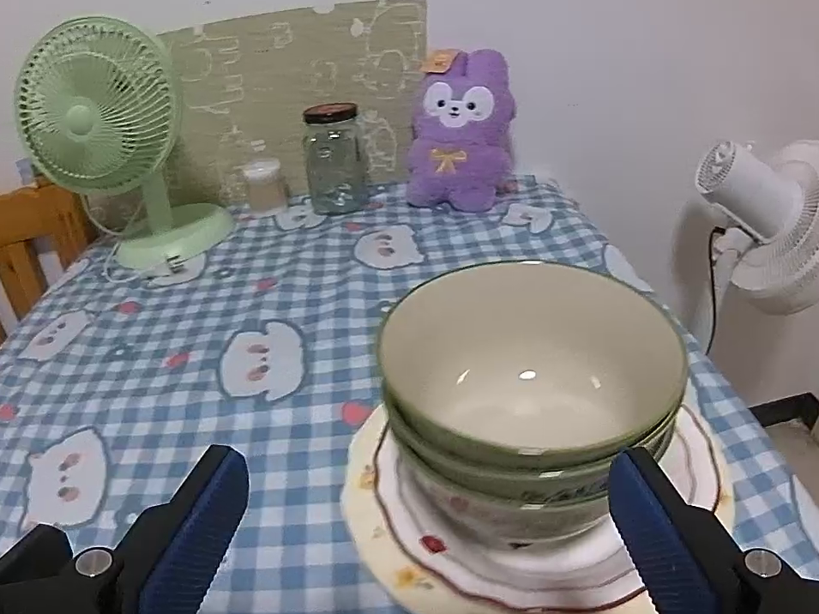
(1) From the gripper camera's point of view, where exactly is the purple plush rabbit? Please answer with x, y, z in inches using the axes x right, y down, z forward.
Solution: (1.7, -7.6, 25.3)
